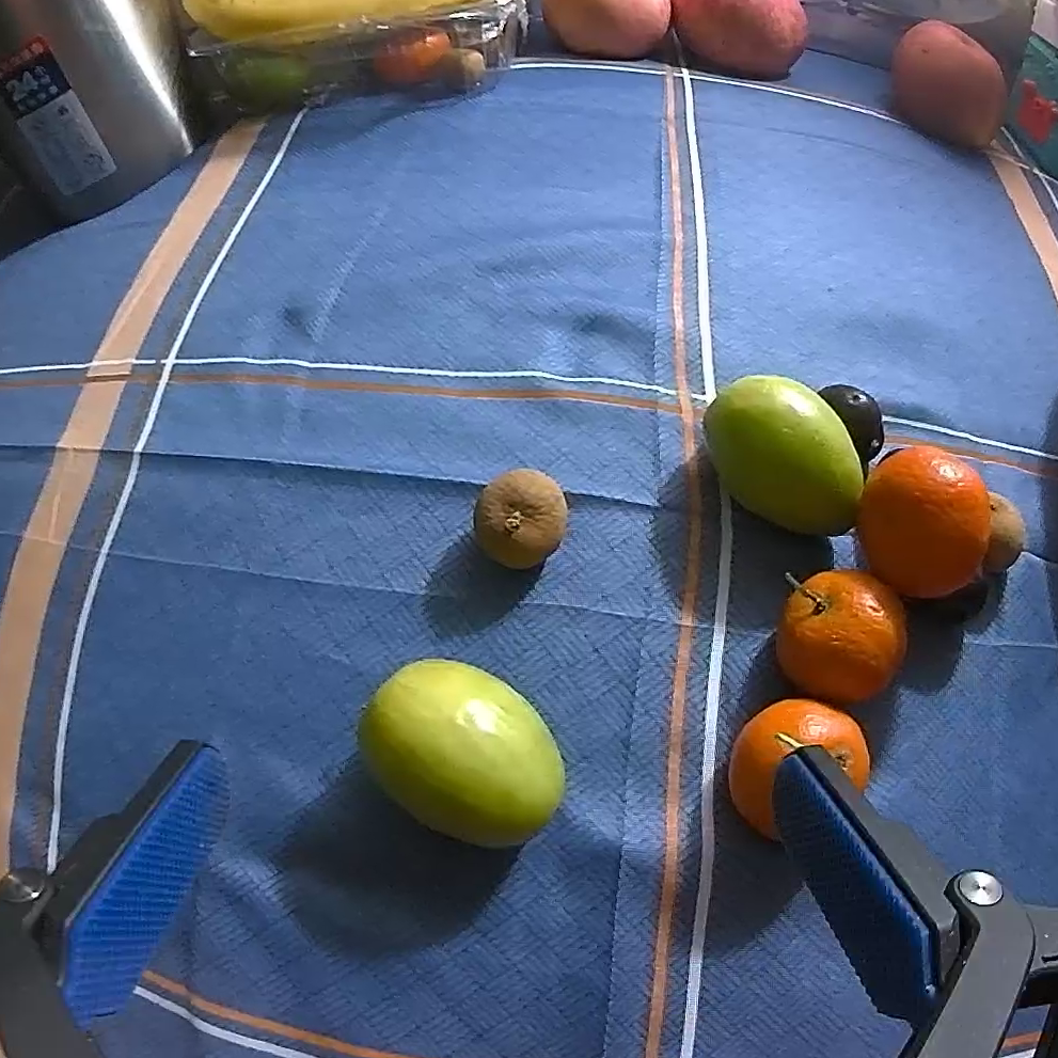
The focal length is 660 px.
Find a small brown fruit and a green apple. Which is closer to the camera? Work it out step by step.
Small brown fruit: pixel (516, 517), depth: about 17.0 cm
Green apple: pixel (451, 743), depth: about 13.9 cm
Compare the depths: 13.9 < 17.0
Closer: green apple
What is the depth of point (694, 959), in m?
0.144
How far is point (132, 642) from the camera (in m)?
0.188
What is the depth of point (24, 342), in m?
0.247
